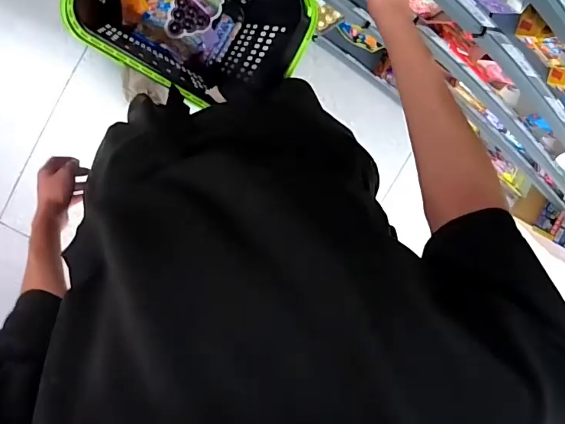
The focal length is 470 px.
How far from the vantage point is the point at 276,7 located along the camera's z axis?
1311mm

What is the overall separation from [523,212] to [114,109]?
1875mm

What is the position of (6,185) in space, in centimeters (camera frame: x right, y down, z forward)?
(-86.4, -6.6, 130.1)

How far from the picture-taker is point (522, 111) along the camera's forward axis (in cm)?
105.0

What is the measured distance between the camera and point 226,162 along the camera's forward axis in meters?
0.42

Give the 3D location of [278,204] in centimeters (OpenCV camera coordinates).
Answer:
(-0.3, -0.5, 35.4)

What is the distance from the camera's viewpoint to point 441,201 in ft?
1.37

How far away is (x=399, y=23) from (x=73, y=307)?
0.41 metres

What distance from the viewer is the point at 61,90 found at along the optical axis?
123.9 centimetres

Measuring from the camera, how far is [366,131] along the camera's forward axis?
66.12 inches

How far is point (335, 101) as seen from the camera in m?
1.57

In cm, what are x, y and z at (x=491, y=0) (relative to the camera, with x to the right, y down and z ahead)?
(37.1, -32.8, 68.0)

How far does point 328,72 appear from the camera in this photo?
1.53m

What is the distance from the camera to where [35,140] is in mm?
1274
